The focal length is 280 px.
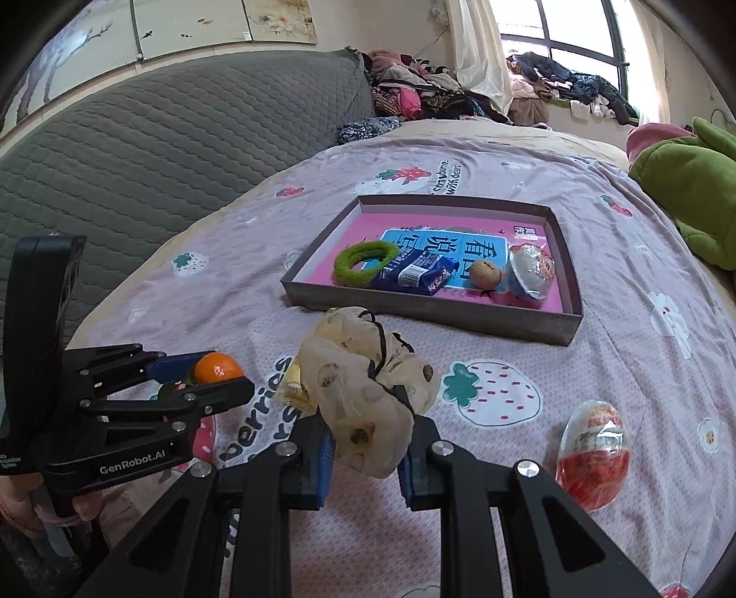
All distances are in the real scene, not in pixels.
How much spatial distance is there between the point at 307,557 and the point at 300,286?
0.25m

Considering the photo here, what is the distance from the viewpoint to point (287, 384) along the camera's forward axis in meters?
0.20

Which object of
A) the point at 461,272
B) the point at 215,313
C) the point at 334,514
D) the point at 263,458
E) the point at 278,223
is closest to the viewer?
the point at 263,458

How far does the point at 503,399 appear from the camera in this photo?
17.9cm

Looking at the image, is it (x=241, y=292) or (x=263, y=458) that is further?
(x=241, y=292)

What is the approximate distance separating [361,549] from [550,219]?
42.1 centimetres

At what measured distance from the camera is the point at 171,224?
0.60 meters

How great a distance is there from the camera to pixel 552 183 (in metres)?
0.43

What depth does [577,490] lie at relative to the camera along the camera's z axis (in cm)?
10.0

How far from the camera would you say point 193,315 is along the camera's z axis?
33.1cm

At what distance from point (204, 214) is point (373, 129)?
87.6cm

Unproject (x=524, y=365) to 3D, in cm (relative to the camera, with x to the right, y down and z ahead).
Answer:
(12.7, 3.5, 19.9)

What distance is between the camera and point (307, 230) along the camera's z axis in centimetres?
43.1

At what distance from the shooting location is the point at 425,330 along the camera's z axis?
0.25m

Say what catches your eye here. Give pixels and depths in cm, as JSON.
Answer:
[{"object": "beige spotted scrunchie", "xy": [366, 396], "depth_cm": 8.6}]

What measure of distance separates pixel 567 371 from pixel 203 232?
697 millimetres

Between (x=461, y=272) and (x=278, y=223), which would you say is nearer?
(x=461, y=272)

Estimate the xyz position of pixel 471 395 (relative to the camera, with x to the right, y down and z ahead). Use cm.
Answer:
(7.6, 5.3, 18.8)
